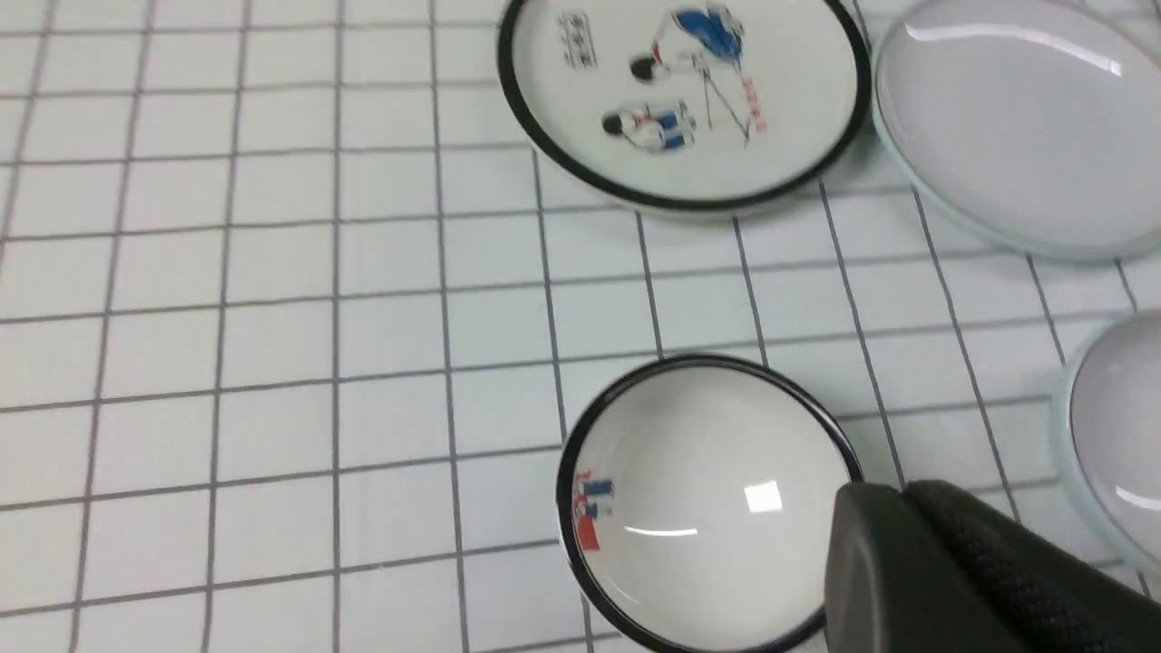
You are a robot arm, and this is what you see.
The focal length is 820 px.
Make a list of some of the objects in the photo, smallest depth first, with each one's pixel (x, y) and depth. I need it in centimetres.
white plate with black rim: [696, 493]; 33.5 cm
white plate with black rim: [699, 109]; 41.0 cm
white plate with black rim: [1033, 126]; 42.1 cm

